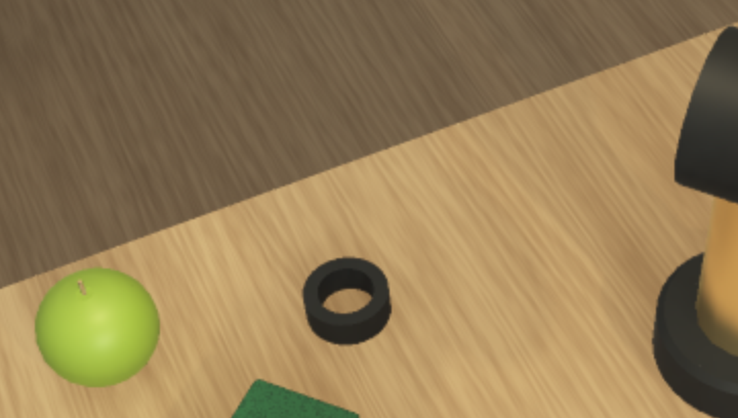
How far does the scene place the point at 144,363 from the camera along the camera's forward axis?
30.08 inches

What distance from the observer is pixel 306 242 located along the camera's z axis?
2.745 feet

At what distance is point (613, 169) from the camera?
0.85 meters

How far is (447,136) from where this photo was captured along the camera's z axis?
2.905ft

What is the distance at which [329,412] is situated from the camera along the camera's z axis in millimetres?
713

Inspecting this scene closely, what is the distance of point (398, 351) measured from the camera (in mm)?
778

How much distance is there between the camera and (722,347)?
71.7 centimetres
